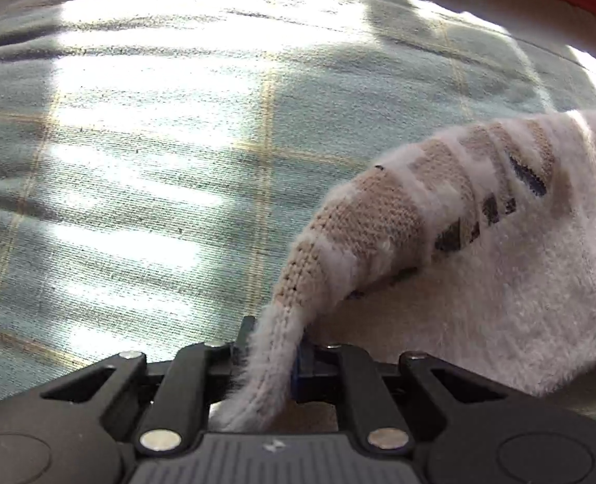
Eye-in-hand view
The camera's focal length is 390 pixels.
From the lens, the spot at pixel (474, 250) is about 7 inches away.
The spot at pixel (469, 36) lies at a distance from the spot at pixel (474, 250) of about 10 inches.
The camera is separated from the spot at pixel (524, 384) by 7 inches.
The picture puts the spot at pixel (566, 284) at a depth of 8 inches.
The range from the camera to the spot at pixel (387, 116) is 10 inches.
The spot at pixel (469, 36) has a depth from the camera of 12 inches.
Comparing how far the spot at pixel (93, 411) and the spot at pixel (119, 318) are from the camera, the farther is the spot at pixel (119, 318).
